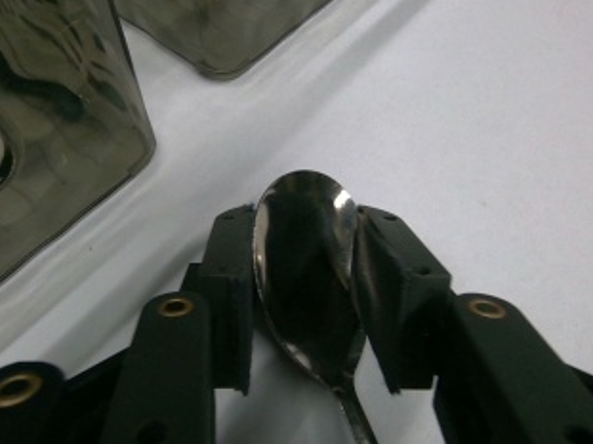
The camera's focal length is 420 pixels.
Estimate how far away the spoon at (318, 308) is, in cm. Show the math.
Actual span ≈ 1.9 cm
Endpoints: (266, 313), (351, 306)
Span in pixels = √((351 - 266)² + (313 - 306)²) = 85 px
Distance from the camera = focal length × actual span / span in pixels = 420 × 1.9 / 85 = 9.4 cm
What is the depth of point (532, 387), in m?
0.052
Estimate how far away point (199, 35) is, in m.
0.129
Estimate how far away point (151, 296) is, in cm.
11.0
